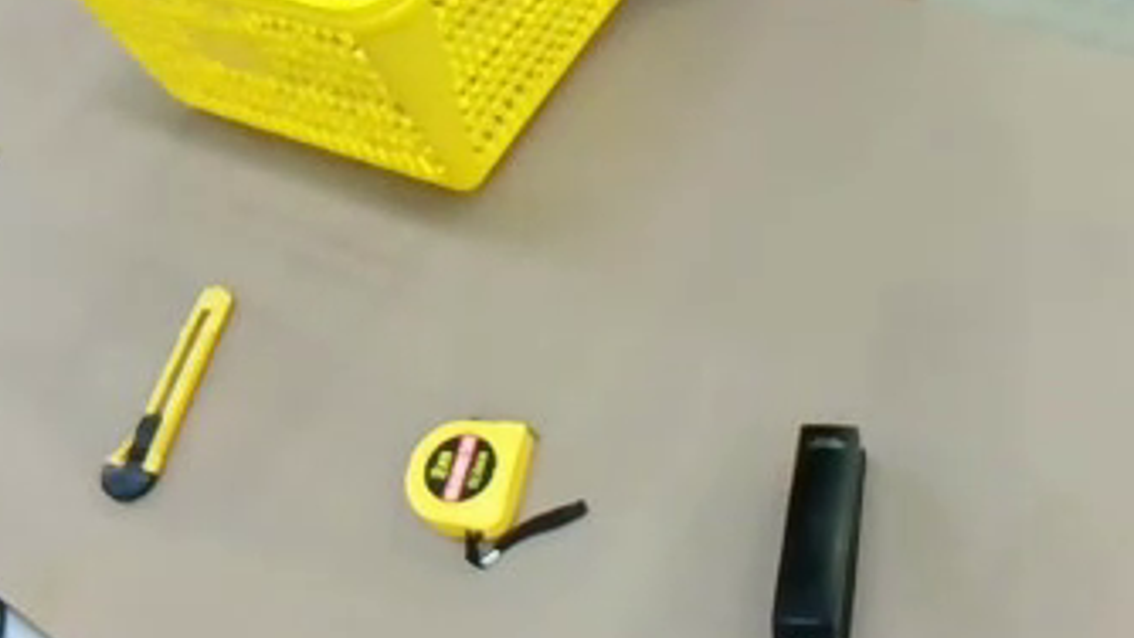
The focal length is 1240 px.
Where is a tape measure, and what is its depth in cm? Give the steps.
Position in the image: (470, 466)
Edges: (456, 422), (517, 540)
Size in the image = √((517 − 456)² + (540 − 422)²) = 133 px
Real size ≈ 6.8 cm
Depth = focal length × real size / size in the image = 1240 × 6.8 / 133 = 63.4 cm
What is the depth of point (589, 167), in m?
0.729
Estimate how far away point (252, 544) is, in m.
0.636
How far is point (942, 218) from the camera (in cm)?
66.2
